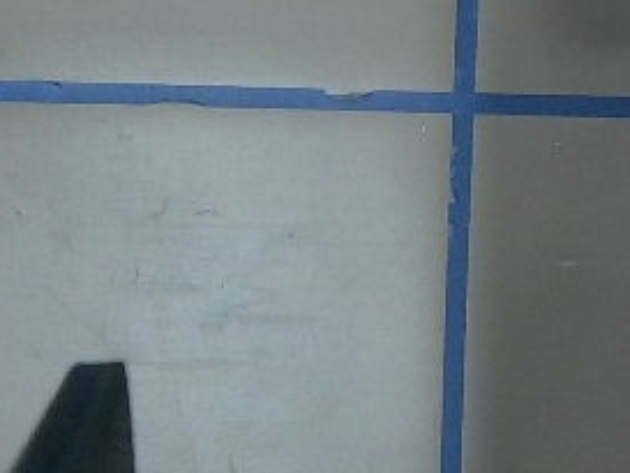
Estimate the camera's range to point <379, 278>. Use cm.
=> 51.0
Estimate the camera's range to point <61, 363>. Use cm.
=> 53.6
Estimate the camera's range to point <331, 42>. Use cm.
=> 48.7
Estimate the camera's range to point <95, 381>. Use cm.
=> 14.0
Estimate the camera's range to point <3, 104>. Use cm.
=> 50.9
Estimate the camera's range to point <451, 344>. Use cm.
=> 51.3
